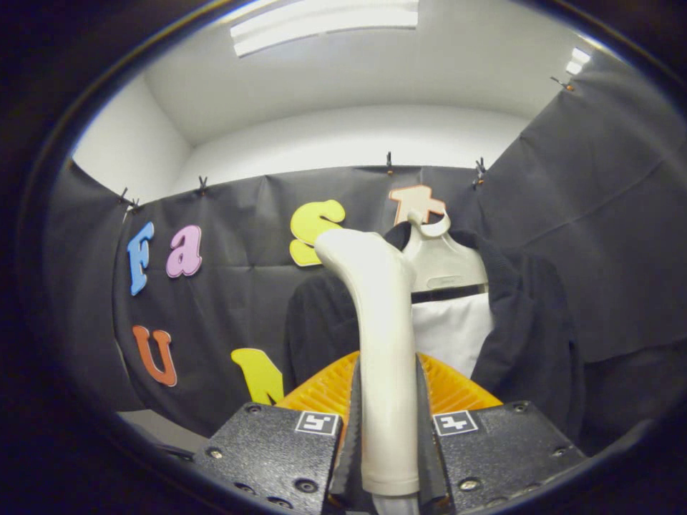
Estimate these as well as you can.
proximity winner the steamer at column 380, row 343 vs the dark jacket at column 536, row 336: The steamer
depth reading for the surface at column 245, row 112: 1.535 metres
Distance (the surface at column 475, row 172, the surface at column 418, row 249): 0.721 metres
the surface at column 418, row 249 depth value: 0.281 metres
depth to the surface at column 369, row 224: 0.713 metres
